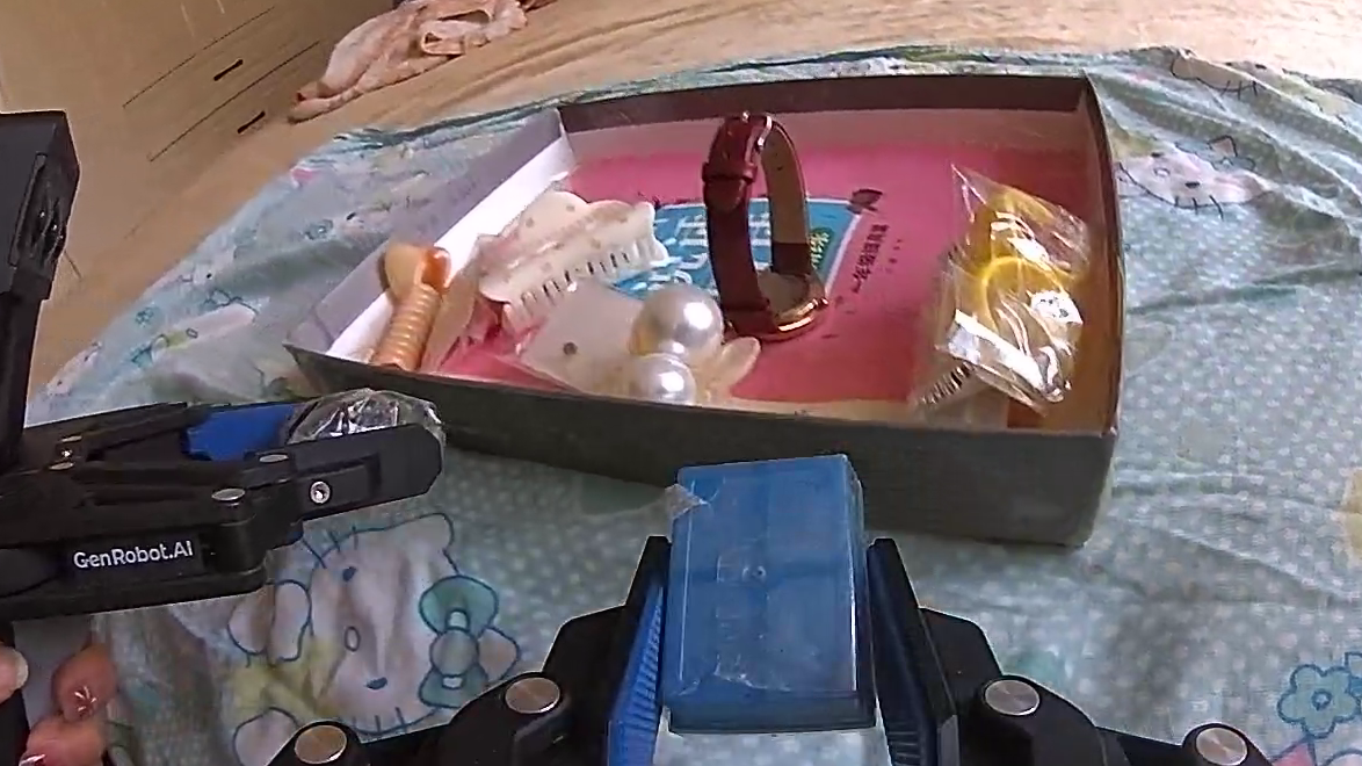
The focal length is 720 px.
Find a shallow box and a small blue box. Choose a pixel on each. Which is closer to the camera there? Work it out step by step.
Shallow box: pixel (882, 147), depth: about 33.2 cm
Small blue box: pixel (766, 583), depth: about 10.0 cm
Comparison: 10.0 < 33.2
Closer: small blue box
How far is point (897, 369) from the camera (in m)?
0.22
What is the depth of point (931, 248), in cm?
25.5
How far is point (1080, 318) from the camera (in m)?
0.17
